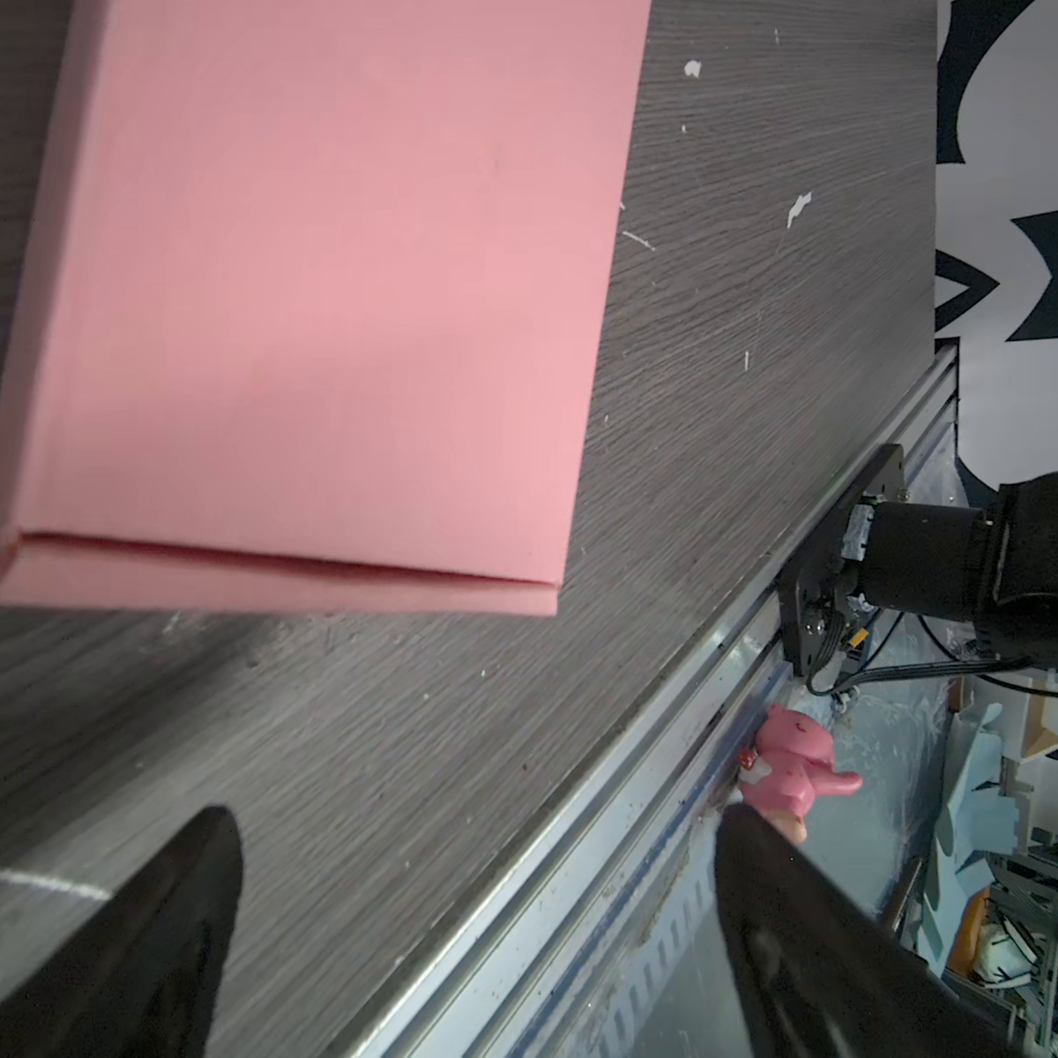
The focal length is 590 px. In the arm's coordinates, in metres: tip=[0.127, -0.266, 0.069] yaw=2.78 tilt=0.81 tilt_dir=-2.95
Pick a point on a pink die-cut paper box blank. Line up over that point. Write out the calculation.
Pink die-cut paper box blank: at (293, 409)
Where the gripper would land: (291, 721)
Gap right in the image ~ -0.018 m
Gap up in the image ~ 0.065 m
Image right, in the arm's axes = (cos(yaw), sin(yaw)) = (cos(2.78), sin(2.78)) = (-0.935, 0.354)
Image up, in the arm's axes = (-sin(yaw), cos(yaw)) = (-0.354, -0.935)
Move = gap right * image right + gap up * image up = -0.018 * (-0.935, 0.354) + 0.065 * (-0.354, -0.935) = (-0.006, -0.067) m
New position = tip + move = (0.127, -0.266) + (-0.006, -0.067) = (0.121, -0.333) m
Length of the move = sqrt((-0.006)**2 + (-0.067)**2) = 0.067 m
Already lined up (within 0.02 m)? 0.067 >= 0.02, so no
